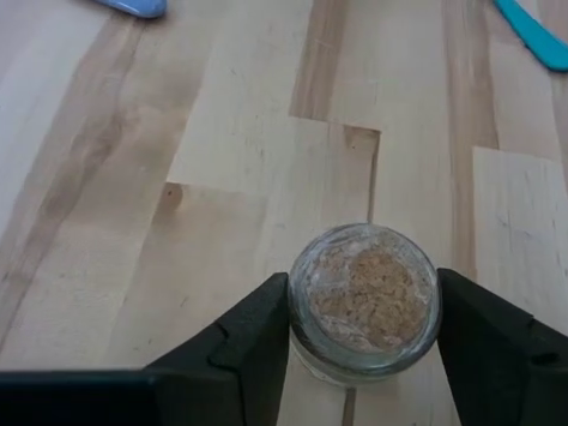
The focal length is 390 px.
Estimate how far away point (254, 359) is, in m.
0.070
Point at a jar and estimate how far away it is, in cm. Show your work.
Position in the image: (363, 289)
Endpoints: (359, 223), (370, 381)
Apparent size = sqrt((370 - 359)^2 + (381 - 223)^2) = 158 px
Actual size ≈ 3.6 cm
Depth = focal length * actual size / apparent size = 390 * 3.6 / 158 = 8.9 cm
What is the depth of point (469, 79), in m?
0.198
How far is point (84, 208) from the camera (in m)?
0.153
